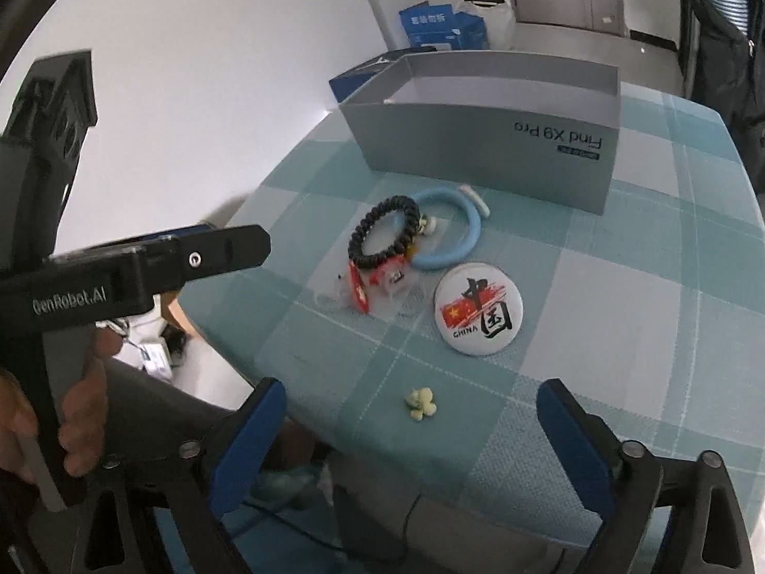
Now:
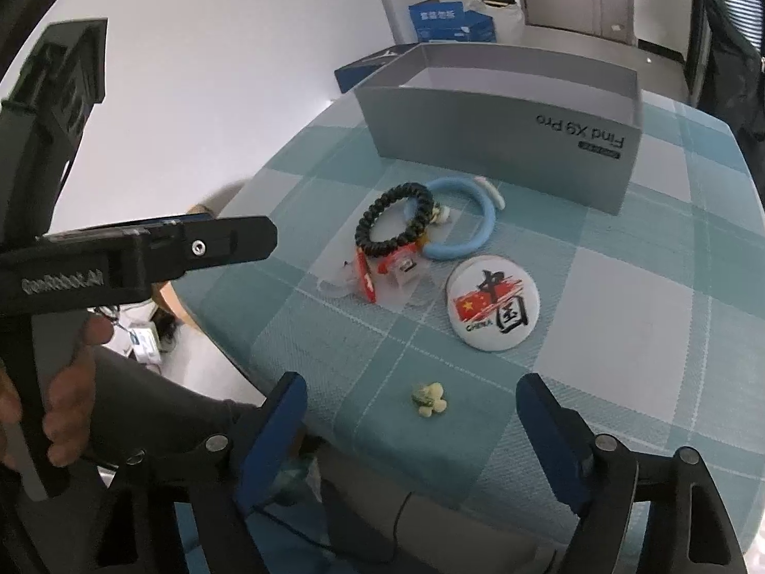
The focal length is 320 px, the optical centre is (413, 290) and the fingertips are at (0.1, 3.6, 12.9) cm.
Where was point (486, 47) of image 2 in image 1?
[468, 55]
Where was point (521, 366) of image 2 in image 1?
[507, 369]
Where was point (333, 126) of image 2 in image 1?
[325, 140]
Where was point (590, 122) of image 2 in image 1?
[566, 126]
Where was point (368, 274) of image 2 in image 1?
[360, 286]
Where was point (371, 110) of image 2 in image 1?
[358, 127]
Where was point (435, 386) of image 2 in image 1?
[424, 391]
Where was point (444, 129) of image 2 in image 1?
[428, 141]
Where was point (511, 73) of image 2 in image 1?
[493, 78]
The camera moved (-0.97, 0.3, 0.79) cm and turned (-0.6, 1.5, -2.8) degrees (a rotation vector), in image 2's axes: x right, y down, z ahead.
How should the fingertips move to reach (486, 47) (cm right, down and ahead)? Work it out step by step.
Same point in image 1: (468, 55)
Lens distortion: too large to triangulate
Estimated depth ≈ 19.2 cm
Right of the camera ≈ 5.7 cm
Down from the camera ≈ -18.9 cm
From the fingertips = (right, down, depth) − fingertips = (5.7, -18.9, 19.2) − (0.1, 3.6, 12.9) = (5.6, -22.5, 6.3) cm
Would the fingertips close on that exact spot? no
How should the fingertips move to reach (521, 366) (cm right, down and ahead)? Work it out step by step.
Same point in image 1: (507, 369)
Lens distortion: too large to triangulate
Estimated depth ≈ 13.2 cm
Right of the camera ≈ 4.8 cm
Down from the camera ≈ 3.4 cm
From the fingertips = (right, down, depth) − fingertips = (4.8, 3.4, 13.2) − (0.1, 3.6, 12.9) = (4.7, -0.2, 0.3) cm
Would the fingertips close on that exact spot? maybe
